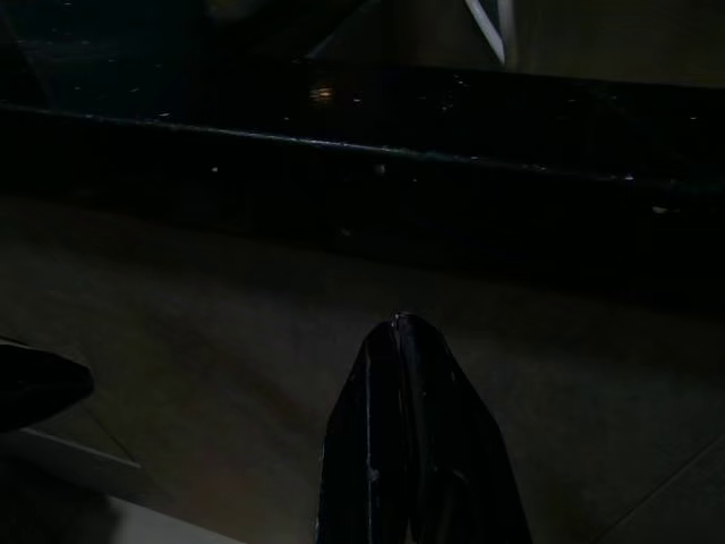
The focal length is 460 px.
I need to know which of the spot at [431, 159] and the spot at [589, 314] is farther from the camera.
Looks like the spot at [589, 314].
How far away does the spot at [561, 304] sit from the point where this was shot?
Approximately 17.7 cm.
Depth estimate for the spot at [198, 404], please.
It's roughly 37.5 cm from the lens.
